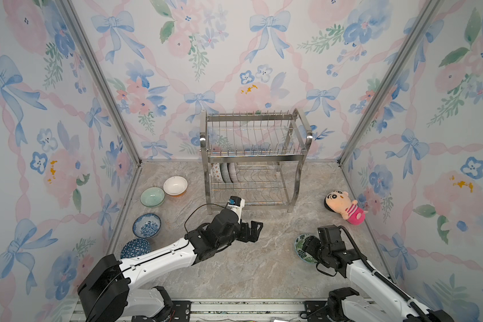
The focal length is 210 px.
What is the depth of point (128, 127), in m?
1.10
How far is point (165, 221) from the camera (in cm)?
98.7
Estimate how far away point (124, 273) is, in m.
0.44
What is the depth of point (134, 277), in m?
0.44
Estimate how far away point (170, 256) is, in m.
0.51
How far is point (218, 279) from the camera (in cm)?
83.1
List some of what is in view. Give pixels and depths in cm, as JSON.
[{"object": "pale green bowl", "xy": [151, 197], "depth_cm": 103.9}]
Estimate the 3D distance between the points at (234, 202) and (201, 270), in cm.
34.6
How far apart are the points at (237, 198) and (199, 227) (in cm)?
15.4
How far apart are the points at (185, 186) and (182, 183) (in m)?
0.04
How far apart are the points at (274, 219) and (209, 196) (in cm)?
33.3
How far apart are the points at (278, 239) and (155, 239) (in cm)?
53.7
